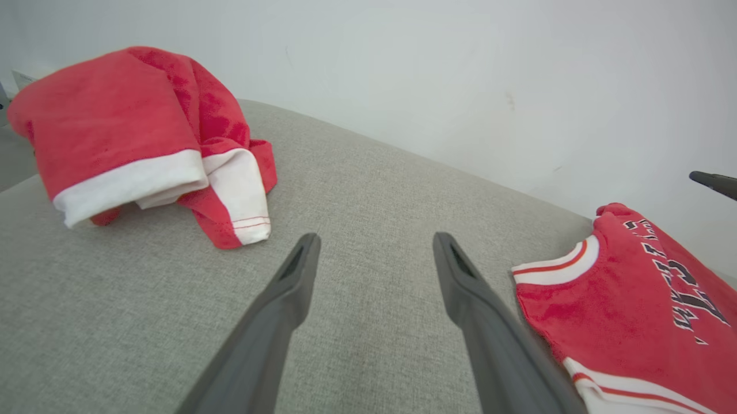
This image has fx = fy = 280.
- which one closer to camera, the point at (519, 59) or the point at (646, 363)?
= point at (646, 363)
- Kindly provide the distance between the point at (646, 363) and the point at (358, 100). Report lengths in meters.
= 0.517
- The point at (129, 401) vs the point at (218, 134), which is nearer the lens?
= point at (129, 401)
